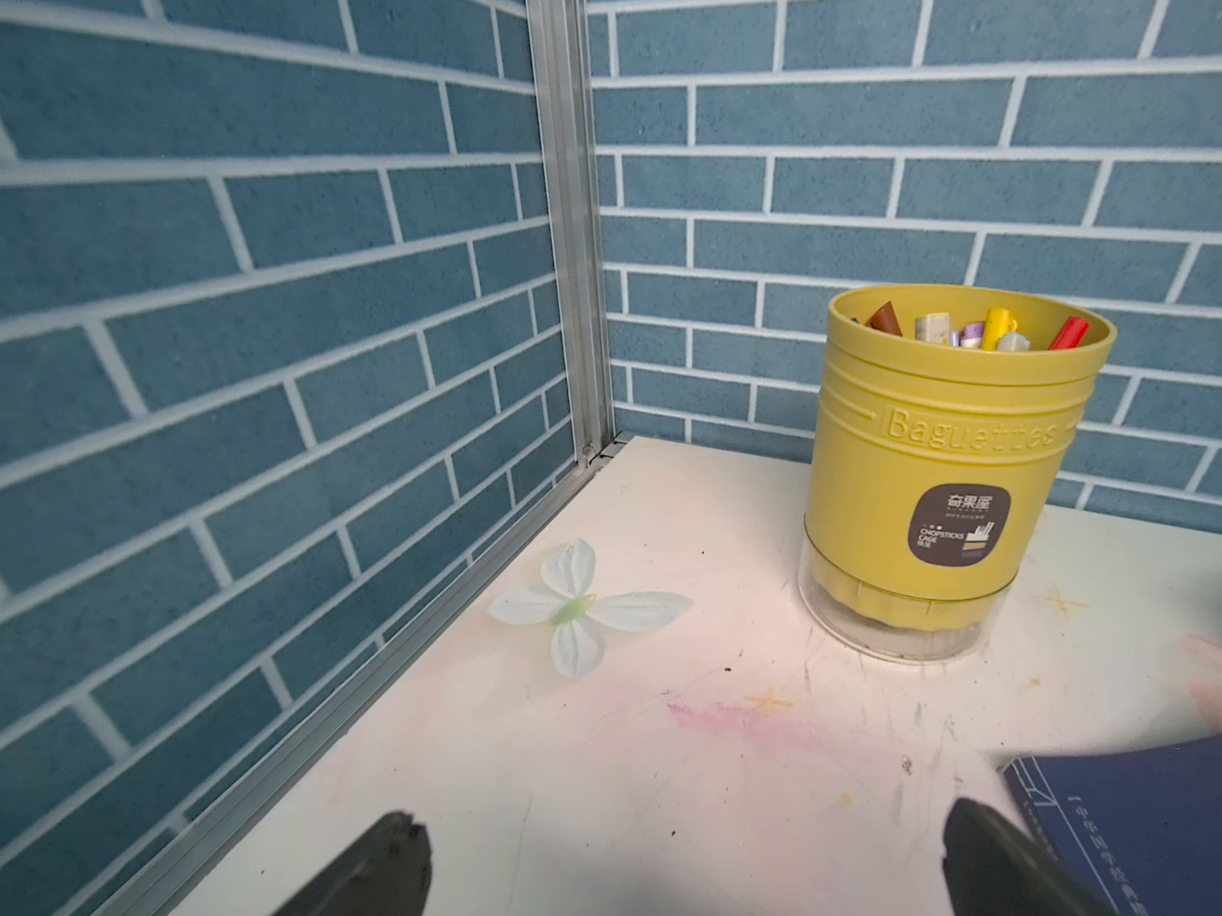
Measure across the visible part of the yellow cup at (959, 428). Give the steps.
Physical span ≈ 18.1 cm
Opposite edges: (933, 658), (976, 288)
Apparent span = √((976 − 933)² + (658 − 288)²) = 372 px
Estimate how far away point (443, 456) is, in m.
0.39
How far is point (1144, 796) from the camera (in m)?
0.22
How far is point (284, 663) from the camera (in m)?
0.30
